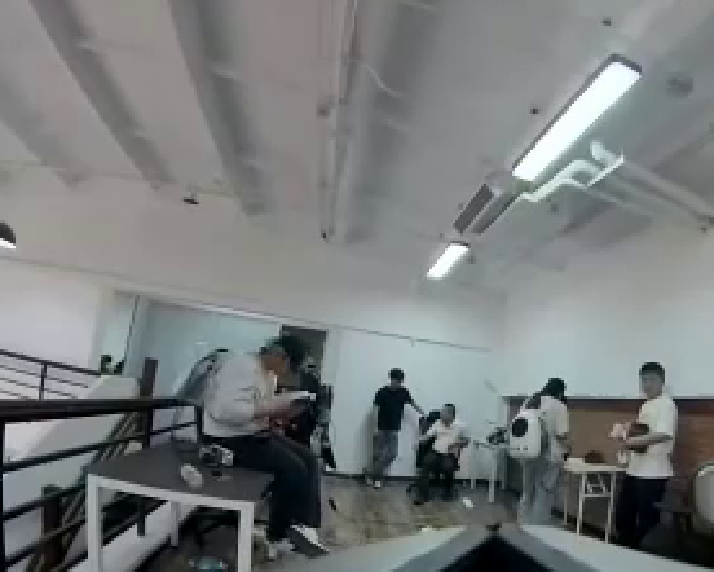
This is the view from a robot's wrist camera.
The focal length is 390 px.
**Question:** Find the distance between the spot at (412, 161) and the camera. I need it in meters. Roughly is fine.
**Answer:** 3.6 meters

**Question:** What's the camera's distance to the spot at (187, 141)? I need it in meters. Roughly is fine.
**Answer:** 4.3 meters

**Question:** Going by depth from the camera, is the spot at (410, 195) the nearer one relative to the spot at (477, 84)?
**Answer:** No

